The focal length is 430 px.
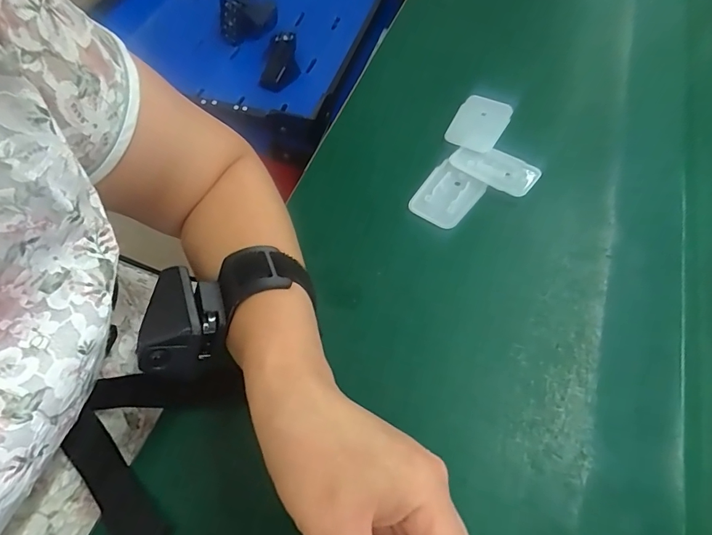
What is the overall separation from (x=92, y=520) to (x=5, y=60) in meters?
0.259

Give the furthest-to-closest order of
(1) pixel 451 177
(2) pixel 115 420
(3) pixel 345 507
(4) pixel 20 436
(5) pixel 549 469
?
1. (1) pixel 451 177
2. (2) pixel 115 420
3. (5) pixel 549 469
4. (4) pixel 20 436
5. (3) pixel 345 507

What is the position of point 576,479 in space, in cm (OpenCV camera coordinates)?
(12.2, 11.7, 23.8)

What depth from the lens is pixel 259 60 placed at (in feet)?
2.375

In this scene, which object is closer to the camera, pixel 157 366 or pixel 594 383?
pixel 157 366

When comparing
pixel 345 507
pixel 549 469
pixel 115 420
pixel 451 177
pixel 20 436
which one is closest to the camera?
pixel 345 507

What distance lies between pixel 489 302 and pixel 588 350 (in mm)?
67

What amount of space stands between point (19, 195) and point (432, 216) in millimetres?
257

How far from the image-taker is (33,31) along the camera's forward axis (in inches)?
6.84

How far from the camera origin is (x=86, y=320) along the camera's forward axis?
0.679 ft

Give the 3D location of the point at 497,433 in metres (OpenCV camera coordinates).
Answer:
(0.084, 0.098, 0.254)

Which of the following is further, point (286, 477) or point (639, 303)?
point (639, 303)

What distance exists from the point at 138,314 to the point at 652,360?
1.224 feet

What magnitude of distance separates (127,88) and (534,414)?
0.943 ft

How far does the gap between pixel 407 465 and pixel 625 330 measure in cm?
19.3

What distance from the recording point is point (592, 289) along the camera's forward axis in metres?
0.296

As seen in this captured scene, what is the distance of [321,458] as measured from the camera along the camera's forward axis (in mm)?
167

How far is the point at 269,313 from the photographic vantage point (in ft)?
0.710

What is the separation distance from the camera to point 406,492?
0.543 ft

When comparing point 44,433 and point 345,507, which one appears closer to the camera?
point 345,507

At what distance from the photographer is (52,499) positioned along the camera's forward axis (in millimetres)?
254

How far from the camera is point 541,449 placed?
0.813 feet

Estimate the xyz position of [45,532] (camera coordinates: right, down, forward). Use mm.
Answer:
(-181, 155, 251)
